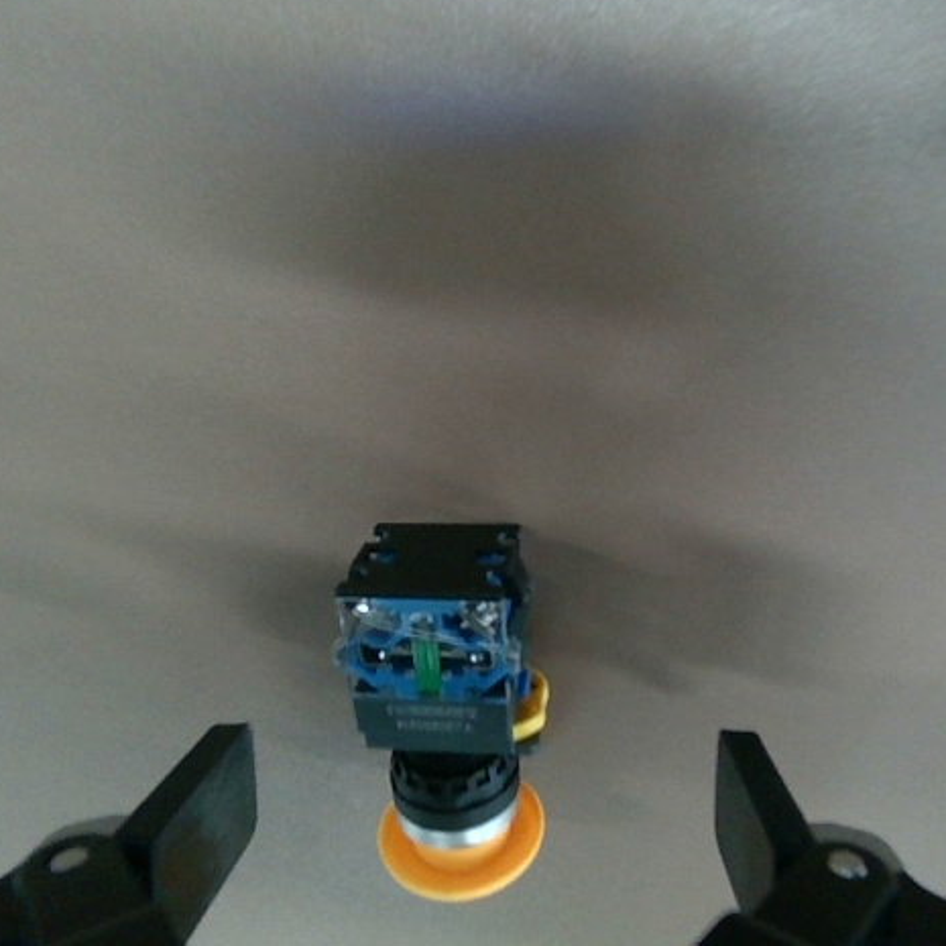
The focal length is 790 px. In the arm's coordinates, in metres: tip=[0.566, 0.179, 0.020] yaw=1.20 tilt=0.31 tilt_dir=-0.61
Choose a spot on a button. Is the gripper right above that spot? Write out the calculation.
Button: at (442, 733)
Going straight down, the gripper lands at: (492, 747)
Error right in the image ≈ -0.010 m
Error up in the image ≈ 0.005 m
Image right, in the arm's axes = (cos(yaw), sin(yaw)) = (cos(1.20), sin(1.20)) = (0.362, 0.932)
Image up, in the arm's axes = (-sin(yaw), cos(yaw)) = (-0.932, 0.362)
Move = error right · image right + error up · image up = -0.010 · (0.362, 0.932) + 0.005 · (-0.932, 0.362) = (-0.008, -0.008) m
Target = tip + move = (0.566, 0.179) + (-0.008, -0.008) = (0.558, 0.171) m
Length of the move = √((-0.008)² + (-0.008)²) = 0.011 m
Lined up (within 0.02 m)? 0.011 < 0.02, so yes
